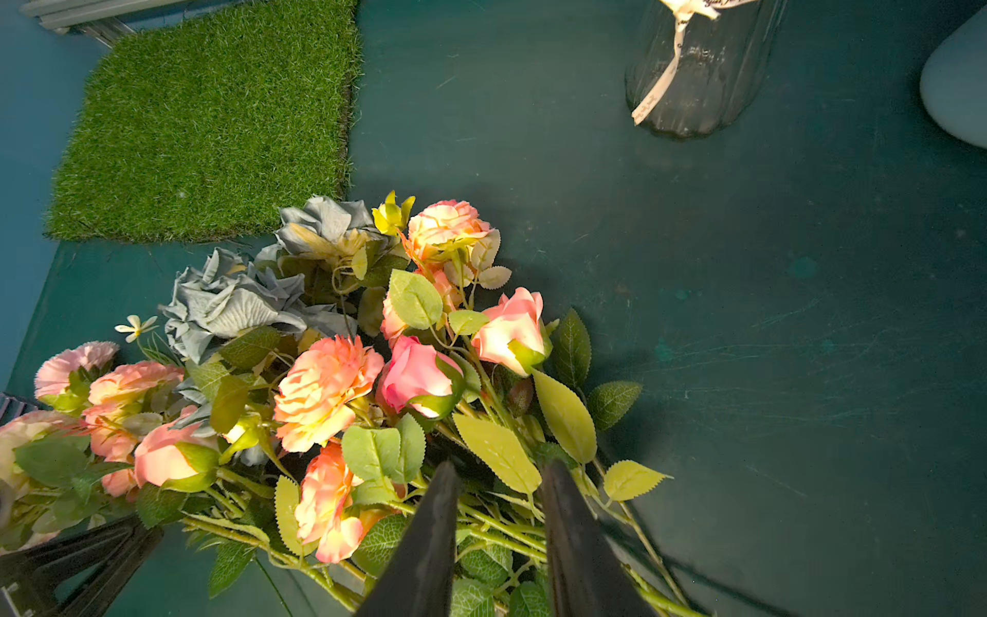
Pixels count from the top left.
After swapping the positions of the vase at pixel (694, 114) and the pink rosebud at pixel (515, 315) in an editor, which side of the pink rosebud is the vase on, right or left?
Left.
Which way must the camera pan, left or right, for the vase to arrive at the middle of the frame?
Right.
